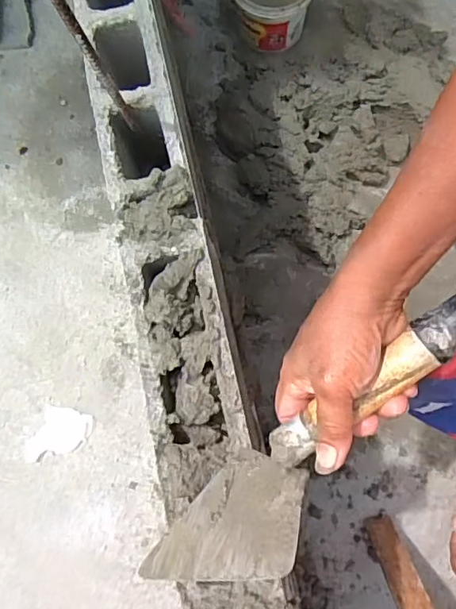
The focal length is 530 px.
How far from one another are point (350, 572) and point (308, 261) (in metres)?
0.67

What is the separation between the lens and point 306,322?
0.37 metres

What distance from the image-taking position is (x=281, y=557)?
41.1 cm

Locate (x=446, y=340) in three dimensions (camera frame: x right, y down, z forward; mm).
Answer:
(146, 22, 354)

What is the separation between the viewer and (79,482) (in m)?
1.24

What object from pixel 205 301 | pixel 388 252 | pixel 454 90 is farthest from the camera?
pixel 205 301

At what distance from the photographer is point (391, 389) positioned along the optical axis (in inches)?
14.58

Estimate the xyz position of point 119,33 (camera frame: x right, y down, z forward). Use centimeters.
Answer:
(-13.9, -34.8, 65.4)

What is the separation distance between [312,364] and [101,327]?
1.00 metres

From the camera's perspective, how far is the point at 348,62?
128.8 cm

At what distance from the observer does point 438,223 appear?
0.32m

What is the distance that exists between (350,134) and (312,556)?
94.5 centimetres

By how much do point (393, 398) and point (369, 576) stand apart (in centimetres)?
95.0

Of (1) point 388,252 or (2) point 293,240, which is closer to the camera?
(1) point 388,252

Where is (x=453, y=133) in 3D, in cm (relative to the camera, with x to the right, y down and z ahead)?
(13.3, -10.1, 29.8)

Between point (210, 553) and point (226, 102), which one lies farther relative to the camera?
point (226, 102)

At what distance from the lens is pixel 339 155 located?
1.26 meters

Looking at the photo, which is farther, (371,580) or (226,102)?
(226,102)

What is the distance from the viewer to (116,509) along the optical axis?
1.23 metres

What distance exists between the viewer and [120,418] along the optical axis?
49.54 inches

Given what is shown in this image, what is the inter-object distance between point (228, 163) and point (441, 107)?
108.2 cm

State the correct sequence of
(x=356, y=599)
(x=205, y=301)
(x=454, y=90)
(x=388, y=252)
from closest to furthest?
1. (x=454, y=90)
2. (x=388, y=252)
3. (x=205, y=301)
4. (x=356, y=599)

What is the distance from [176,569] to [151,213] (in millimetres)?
336
